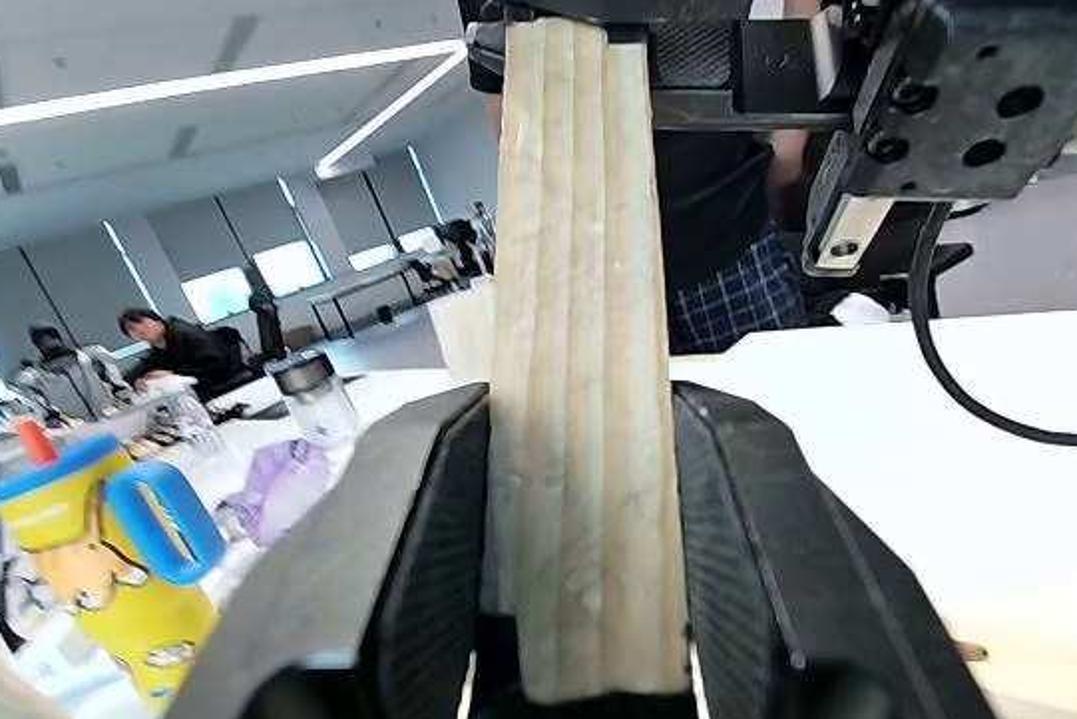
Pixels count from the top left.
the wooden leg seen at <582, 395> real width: 27 mm
